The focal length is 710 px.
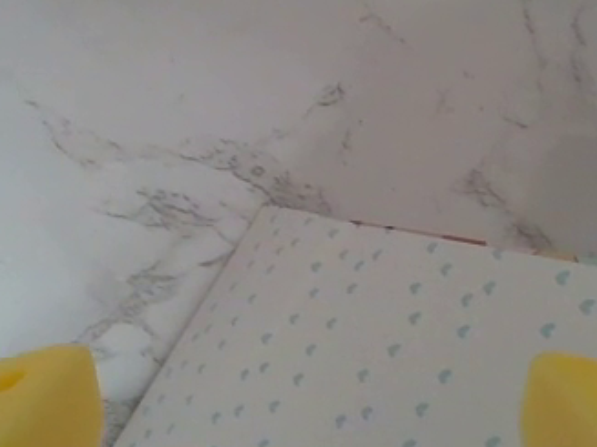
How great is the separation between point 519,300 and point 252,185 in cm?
14.0

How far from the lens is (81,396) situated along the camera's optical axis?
3.58 inches

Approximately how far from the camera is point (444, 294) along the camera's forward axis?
17.1 centimetres

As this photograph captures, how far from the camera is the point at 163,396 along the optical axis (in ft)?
0.81

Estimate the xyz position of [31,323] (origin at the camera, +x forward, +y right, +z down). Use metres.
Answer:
(0.239, -0.088, 0.033)

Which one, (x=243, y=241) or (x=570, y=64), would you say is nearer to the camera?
(x=243, y=241)

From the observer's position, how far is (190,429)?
22.1cm

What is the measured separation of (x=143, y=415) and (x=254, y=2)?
6.07 inches

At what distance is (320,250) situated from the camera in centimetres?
22.4

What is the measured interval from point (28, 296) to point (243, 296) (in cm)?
7.1

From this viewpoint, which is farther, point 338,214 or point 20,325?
point 338,214

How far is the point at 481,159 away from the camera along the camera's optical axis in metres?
0.33

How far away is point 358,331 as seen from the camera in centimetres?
18.7

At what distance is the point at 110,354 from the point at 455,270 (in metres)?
0.14

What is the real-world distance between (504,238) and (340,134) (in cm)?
10.6

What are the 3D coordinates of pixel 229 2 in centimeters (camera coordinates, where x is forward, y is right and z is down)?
(25.9, -2.6, -8.2)

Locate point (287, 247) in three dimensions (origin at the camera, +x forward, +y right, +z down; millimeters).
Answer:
(243, -4, 8)

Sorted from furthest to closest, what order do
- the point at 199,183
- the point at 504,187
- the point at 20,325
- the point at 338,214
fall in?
the point at 504,187
the point at 338,214
the point at 199,183
the point at 20,325

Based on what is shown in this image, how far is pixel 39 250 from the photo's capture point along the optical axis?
237 millimetres

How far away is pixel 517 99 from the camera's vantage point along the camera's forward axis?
0.34 metres

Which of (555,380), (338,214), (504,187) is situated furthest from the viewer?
(504,187)

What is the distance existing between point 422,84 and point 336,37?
4.8 cm

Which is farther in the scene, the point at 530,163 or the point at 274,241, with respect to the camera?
the point at 530,163
